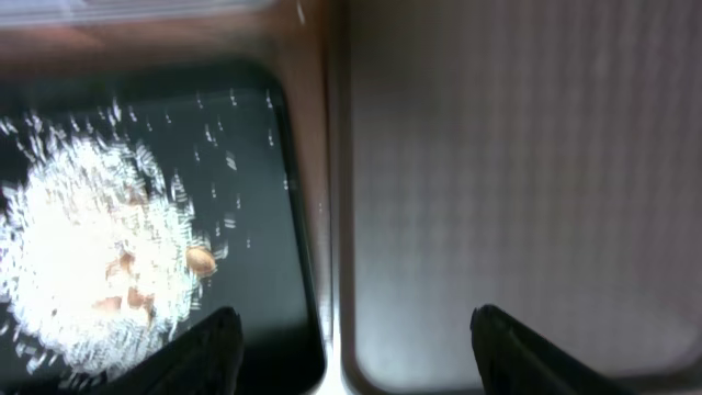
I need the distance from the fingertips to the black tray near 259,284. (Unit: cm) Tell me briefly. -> approx 14.2 centimetres
